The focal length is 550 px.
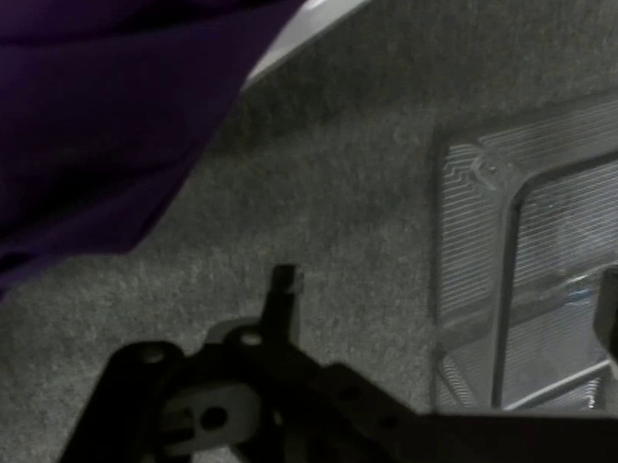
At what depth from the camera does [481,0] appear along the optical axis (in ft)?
0.590

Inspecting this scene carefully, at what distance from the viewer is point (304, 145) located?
185 mm

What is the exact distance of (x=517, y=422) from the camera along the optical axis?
0.300 ft

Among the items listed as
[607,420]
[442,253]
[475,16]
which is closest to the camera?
[607,420]

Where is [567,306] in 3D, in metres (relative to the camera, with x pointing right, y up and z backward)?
(0.136, -0.039, -0.281)

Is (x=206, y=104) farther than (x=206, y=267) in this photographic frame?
No

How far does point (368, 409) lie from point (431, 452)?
1.4cm

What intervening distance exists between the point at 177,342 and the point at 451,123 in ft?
0.422

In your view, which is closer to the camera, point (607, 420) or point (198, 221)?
point (607, 420)

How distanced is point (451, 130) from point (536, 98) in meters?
0.038

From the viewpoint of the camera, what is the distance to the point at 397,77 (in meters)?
0.184

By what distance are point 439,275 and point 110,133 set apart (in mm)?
172

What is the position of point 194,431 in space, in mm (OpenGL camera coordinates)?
(-23, -41, -114)

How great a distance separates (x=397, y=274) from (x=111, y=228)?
14.0 centimetres

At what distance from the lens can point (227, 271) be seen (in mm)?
200

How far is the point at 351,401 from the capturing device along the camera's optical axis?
0.289 feet

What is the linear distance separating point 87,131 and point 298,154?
0.097 m

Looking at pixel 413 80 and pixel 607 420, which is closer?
pixel 607 420

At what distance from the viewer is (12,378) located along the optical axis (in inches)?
7.58

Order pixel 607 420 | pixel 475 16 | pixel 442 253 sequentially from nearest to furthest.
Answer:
pixel 607 420, pixel 475 16, pixel 442 253

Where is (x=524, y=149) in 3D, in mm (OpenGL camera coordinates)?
(87, 33, -217)

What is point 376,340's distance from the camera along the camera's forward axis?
0.802 feet

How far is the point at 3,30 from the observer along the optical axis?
0.081 m
